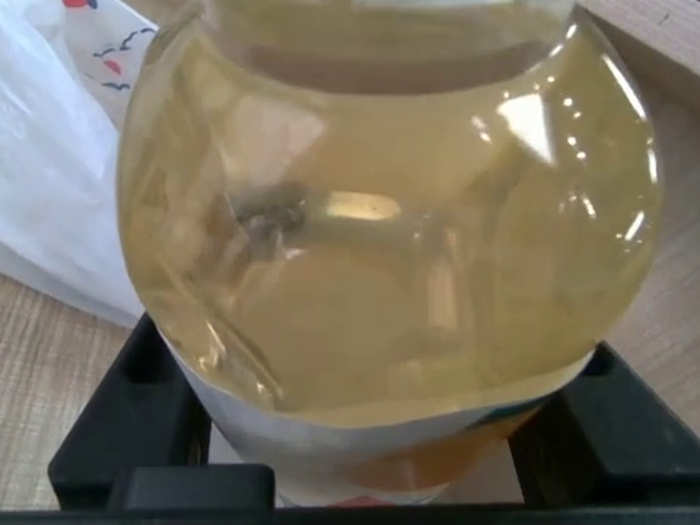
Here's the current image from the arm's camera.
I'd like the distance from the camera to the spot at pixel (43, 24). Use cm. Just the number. 20.6
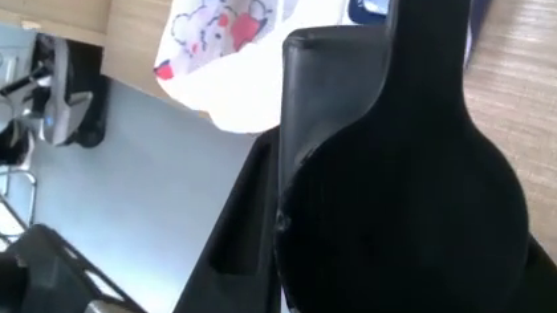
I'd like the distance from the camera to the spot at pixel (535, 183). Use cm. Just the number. 30.0
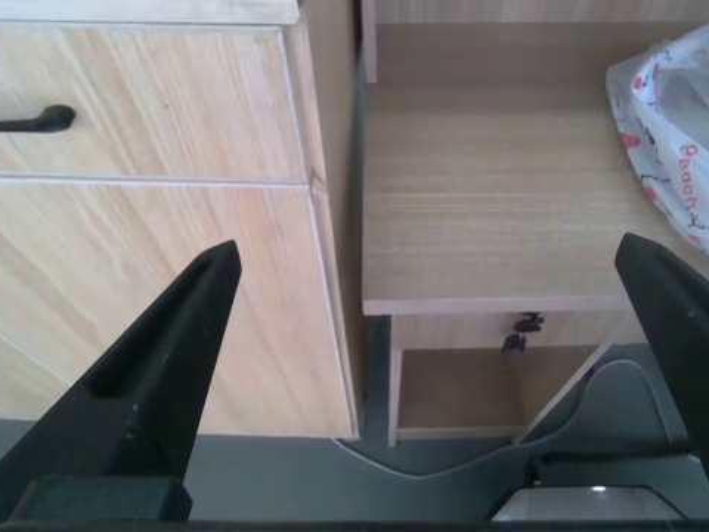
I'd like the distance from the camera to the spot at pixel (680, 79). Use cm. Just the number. 62.6
